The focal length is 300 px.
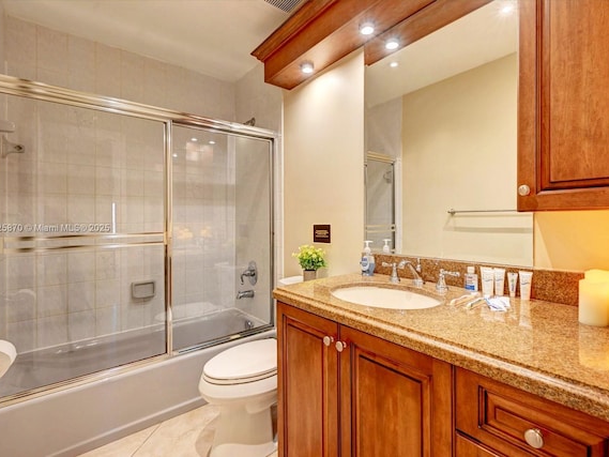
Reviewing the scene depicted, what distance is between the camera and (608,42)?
73cm

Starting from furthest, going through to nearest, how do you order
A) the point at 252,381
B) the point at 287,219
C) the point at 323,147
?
the point at 287,219
the point at 323,147
the point at 252,381

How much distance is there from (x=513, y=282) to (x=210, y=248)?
2.44m

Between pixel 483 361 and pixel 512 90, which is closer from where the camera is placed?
pixel 483 361

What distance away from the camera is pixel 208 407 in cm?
205

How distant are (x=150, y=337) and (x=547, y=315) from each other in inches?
98.3

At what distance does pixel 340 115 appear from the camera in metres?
1.79

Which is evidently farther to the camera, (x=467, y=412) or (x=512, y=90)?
(x=512, y=90)

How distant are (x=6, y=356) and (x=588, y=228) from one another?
221 centimetres

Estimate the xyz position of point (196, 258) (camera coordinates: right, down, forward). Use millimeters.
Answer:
(-988, 275, 2797)

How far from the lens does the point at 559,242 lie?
1.03 m

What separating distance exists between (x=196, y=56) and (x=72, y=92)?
110 cm

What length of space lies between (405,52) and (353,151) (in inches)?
21.3

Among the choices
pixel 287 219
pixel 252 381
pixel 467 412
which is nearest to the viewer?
pixel 467 412

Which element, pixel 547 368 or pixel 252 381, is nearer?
pixel 547 368

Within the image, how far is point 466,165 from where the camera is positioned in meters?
1.29

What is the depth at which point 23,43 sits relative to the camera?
6.89 ft

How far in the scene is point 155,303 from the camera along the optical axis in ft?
8.22

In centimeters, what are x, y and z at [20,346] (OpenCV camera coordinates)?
(-188, 78, 207)

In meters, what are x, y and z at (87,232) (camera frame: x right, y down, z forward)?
(-1.61, 0.03, 2.30)

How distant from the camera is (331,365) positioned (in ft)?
3.40

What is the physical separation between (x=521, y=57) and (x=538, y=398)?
3.04ft

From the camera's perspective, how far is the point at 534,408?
1.96 feet
